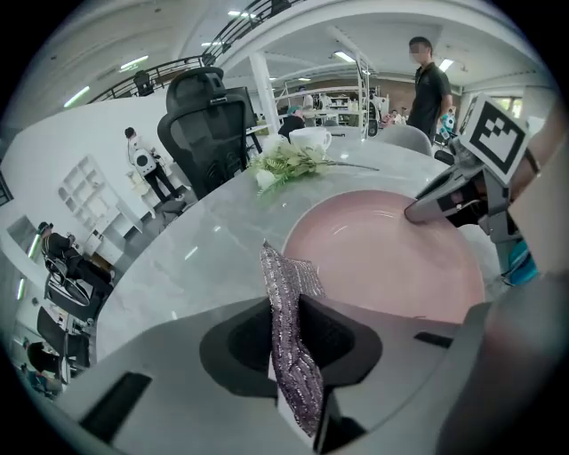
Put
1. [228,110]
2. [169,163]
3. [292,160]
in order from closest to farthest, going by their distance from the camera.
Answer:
1. [292,160]
2. [228,110]
3. [169,163]

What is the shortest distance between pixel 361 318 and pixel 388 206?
0.19m

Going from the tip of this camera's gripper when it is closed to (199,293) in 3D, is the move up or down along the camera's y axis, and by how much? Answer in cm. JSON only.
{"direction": "down", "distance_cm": 4.1}

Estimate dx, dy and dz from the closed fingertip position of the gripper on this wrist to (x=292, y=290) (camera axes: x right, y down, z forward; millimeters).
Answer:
(-4, -8, -16)

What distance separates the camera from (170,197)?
7.906 ft

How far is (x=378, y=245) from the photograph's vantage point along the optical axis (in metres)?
0.16

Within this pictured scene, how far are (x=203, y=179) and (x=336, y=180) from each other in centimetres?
59.3

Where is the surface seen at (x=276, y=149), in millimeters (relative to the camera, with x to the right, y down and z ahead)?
(-23, -183, 281)

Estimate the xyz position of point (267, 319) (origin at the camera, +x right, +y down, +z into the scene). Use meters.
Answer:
(-0.013, 0.060, 0.079)

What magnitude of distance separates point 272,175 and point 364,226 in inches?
7.65

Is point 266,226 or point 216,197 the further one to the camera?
point 216,197

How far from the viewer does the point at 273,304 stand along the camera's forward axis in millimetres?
87

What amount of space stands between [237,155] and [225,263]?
743 mm

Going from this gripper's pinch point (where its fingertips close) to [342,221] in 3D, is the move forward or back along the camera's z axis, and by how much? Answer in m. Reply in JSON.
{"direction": "forward", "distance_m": 0.083}

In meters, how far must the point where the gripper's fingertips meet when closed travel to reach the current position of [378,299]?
0.10

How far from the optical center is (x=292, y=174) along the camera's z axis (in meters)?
0.29

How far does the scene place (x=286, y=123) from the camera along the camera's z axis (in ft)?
5.10

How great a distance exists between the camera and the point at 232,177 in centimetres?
74.0

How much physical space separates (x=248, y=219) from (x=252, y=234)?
0.04 metres

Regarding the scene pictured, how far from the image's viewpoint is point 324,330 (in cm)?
7.1

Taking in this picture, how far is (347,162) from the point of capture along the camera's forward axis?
1.116 feet

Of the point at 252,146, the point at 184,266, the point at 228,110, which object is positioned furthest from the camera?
the point at 252,146

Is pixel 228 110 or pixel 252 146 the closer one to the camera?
pixel 228 110

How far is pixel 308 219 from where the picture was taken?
18.5 centimetres

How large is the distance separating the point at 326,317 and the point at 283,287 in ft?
0.12

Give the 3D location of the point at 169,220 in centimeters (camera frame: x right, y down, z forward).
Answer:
(-194.7, -13.9, 180.8)

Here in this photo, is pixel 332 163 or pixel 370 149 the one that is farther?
pixel 370 149
